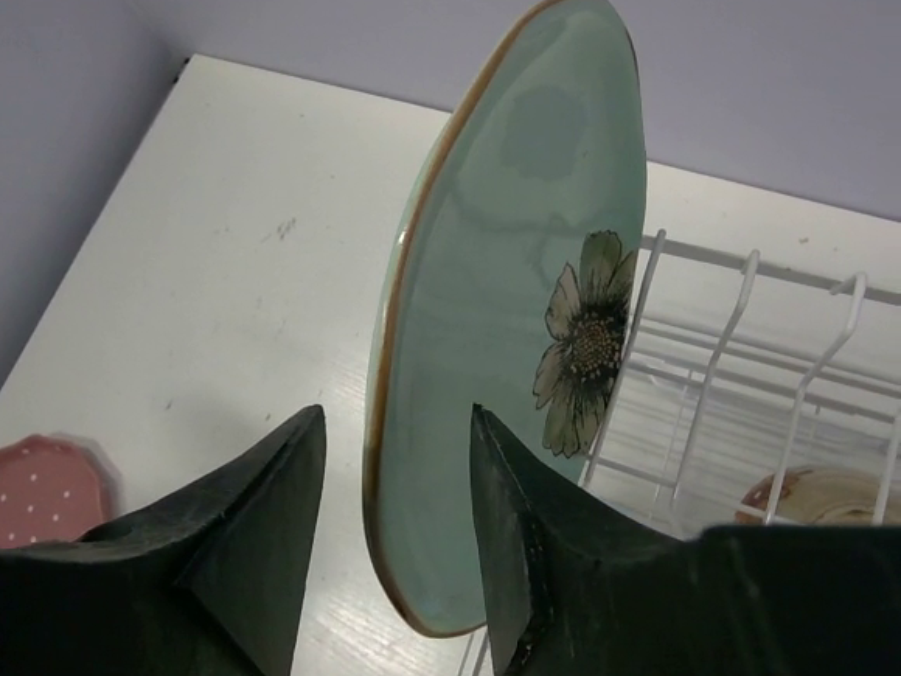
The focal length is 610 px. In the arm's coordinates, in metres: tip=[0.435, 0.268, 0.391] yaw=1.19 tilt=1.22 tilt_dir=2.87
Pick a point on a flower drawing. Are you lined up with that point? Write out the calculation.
Flower drawing: pixel (587, 303)
Where the gripper would land if lowered straight down: (394, 422)
Offset right in the picture ≈ 0.049 m
Offset up in the picture ≈ 0.071 m
Picture right, in the arm's axes = (cos(yaw), sin(yaw)) = (cos(1.19), sin(1.19)) = (0.372, 0.928)
Picture up, in the arm's axes = (-sin(yaw), cos(yaw)) = (-0.928, 0.372)
Move = offset right × picture right + offset up × picture up = 0.049 × (0.372, 0.928) + 0.071 × (-0.928, 0.372) = (-0.048, 0.072) m
Goal = tip + move = (0.435, 0.268) + (-0.048, 0.072) = (0.387, 0.340) m
Length of the move = √((-0.048)² + 0.072²) = 0.087 m
Lined up (within 0.02 m)? 0.087 ≥ 0.02, so no
